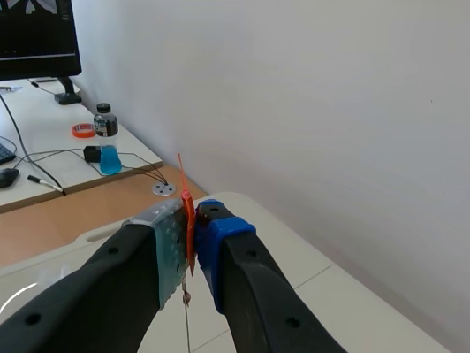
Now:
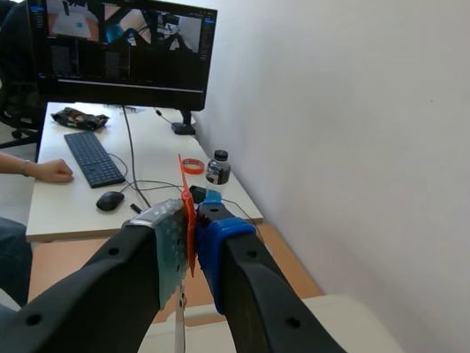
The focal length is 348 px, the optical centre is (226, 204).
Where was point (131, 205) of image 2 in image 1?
[28, 177]
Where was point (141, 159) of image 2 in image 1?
[29, 134]
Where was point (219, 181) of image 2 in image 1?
[109, 133]
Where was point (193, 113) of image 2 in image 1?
[72, 79]
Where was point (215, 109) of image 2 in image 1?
[92, 69]
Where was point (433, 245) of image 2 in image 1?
[288, 134]
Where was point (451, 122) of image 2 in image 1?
[275, 28]
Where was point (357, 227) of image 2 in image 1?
[235, 141]
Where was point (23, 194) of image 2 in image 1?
out of view
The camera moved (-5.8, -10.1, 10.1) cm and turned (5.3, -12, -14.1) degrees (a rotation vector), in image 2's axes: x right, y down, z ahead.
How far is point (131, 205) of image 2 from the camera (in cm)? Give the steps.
Match in image 1: (28, 177)
Lens distortion: small
Without the rotation = (28, 177) rotated by (-5.3, 12, 14.1) degrees = (123, 175)
Parallax in y = 175 - 205 = -30 px
Pixels from centre = 175 - 204 = -29 px
Depth = (focal length × move down - pixels from centre × move ahead) / parallax = (348 × (-10.1) - (-29) × 10.1) / (-30) = (-3514.8 - (-292.9)) / (-30) = -3221.9 / (-30) = 107.4 cm
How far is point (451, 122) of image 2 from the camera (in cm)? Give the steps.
Match in image 1: (275, 28)
Lens distortion: small
Without the rotation = (275, 28) rotated by (-5.3, 12, 14.1) degrees = (388, 83)
Parallax in x = 388 - 451 = -63 px
Pixels from centre = 388 - 226 = 162 px
Depth = (focal length × move right - pixels from centre × move ahead) / parallax = (348 × (-5.8) - 162 × 10.1) / (-63) = (-2018.4 - 1636.2) / (-63) = -3654.6 / (-63) = 58.0 cm
